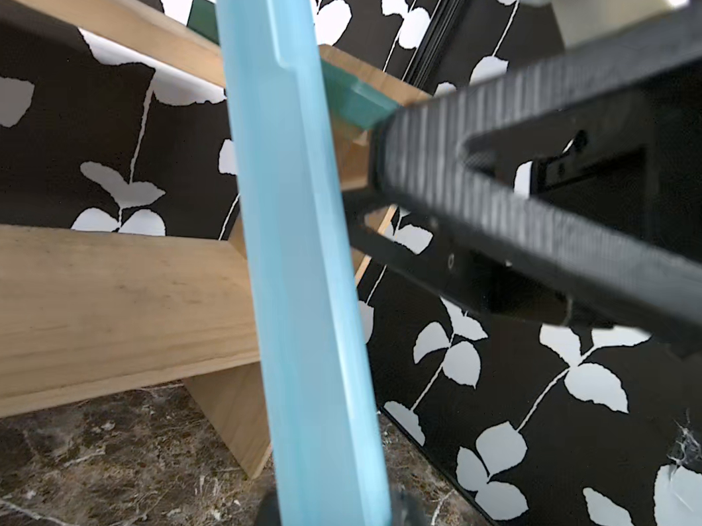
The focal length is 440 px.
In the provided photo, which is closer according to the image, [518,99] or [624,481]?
[518,99]

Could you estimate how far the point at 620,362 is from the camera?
698 mm

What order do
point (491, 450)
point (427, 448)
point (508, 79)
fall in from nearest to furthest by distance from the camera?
point (508, 79) < point (491, 450) < point (427, 448)

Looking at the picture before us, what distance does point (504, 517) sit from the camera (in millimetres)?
791

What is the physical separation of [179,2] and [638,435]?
85.9 centimetres

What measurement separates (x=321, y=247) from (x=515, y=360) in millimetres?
782

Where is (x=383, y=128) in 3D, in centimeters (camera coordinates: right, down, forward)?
(0.6, -2.2, 7.9)

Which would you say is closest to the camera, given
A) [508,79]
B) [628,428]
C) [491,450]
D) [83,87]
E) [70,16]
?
[508,79]

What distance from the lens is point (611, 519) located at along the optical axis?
2.293ft

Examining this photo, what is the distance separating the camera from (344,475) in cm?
8.0

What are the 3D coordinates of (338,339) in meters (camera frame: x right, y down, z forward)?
(-0.002, 0.013, 0.083)

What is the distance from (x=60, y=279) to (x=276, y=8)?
370 mm

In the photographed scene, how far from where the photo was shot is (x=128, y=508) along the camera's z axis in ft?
1.515

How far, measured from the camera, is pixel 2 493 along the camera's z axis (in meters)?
0.419

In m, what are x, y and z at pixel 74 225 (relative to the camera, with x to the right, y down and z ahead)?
(-0.368, -0.047, 0.596)

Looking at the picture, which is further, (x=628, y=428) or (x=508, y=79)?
(x=628, y=428)

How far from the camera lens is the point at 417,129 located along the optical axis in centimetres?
7.8

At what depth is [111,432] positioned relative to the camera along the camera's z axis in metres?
0.528

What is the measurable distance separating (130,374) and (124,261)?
155 millimetres

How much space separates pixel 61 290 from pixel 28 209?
257 mm

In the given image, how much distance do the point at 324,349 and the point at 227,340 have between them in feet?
1.145

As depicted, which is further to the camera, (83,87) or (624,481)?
(624,481)

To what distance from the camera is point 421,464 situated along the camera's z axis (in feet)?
2.481
